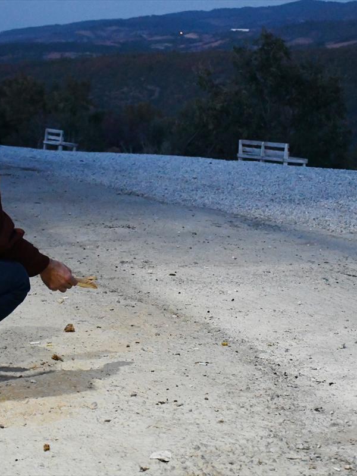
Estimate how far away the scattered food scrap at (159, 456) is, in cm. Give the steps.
Endpoints: (149, 456), (171, 456)
Physical size ≈ 9.6 cm
Size in the image = 171 - 149 = 22 px
Focal length ≈ 760 px
Distance from the camera = focal length × physical size / size in the image = 760 × 9.6 / 22 = 331.6 cm
